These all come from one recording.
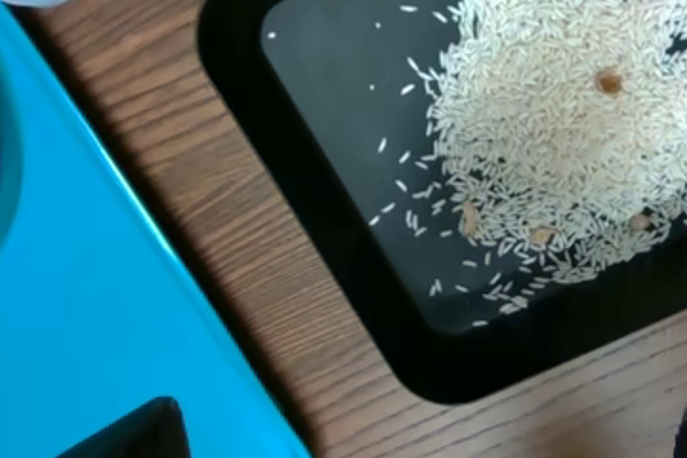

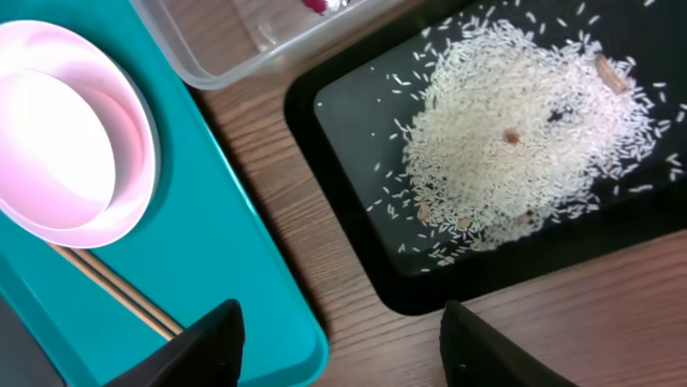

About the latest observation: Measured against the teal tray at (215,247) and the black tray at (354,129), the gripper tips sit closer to the black tray.
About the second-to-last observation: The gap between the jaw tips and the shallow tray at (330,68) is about 19.2 centimetres.
